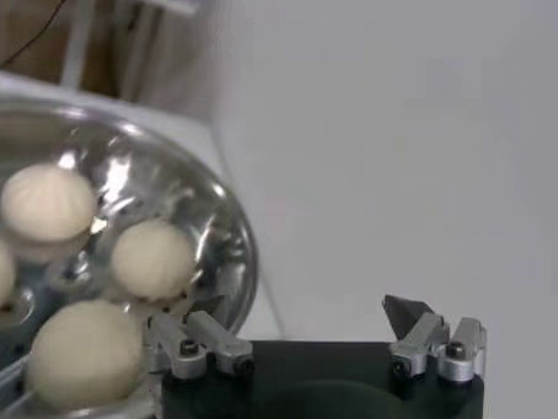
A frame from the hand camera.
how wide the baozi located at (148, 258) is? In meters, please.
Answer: ~0.073m
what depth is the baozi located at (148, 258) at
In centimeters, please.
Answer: ~35.3cm
